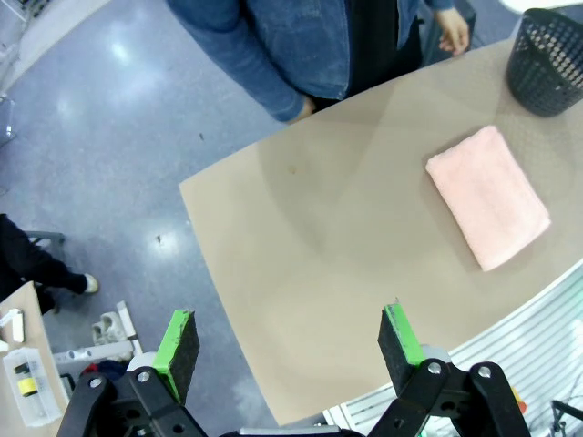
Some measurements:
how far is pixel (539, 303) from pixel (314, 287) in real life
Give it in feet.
2.0ft.
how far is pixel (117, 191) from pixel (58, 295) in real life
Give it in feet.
2.7ft.
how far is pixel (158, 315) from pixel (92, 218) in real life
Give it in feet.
2.5ft.
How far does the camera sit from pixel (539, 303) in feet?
2.3ft.
